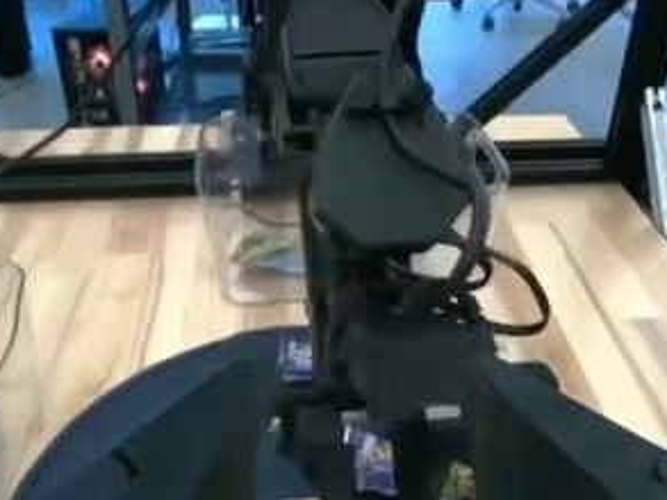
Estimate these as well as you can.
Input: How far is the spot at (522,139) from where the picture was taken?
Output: Roughly 86.7 centimeters from the viewpoint.
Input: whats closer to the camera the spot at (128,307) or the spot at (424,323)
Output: That's the spot at (424,323).
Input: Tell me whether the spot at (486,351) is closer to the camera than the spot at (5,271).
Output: Yes.
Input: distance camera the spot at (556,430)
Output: It's roughly 8.0 centimeters from the lens.
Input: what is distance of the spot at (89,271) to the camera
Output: I'd estimate 67.1 centimeters.
